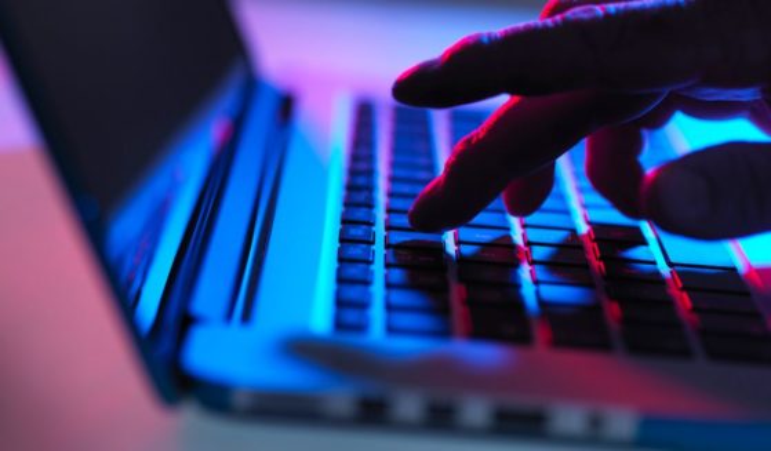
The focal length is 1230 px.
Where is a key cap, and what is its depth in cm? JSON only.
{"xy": [711, 280], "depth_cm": 23.6}
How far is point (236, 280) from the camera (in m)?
0.23
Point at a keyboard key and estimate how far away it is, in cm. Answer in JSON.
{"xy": [695, 251], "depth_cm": 24.5}
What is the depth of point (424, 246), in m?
0.24
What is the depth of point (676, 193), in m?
0.21
